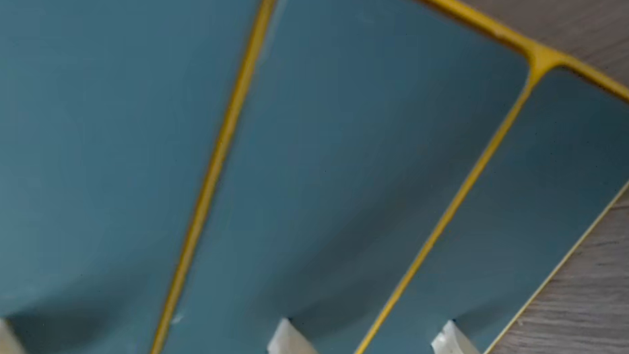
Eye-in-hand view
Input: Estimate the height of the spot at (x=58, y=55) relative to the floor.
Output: ~18.3 cm
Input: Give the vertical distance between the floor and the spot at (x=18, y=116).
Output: ~18.8 cm
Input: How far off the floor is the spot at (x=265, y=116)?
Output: ~14.5 cm
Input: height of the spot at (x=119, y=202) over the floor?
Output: ~16.9 cm
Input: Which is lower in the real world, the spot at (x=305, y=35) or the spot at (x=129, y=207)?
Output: the spot at (x=305, y=35)
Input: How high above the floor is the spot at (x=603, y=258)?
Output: ~0.0 cm
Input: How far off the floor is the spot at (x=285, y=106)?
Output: ~14.1 cm
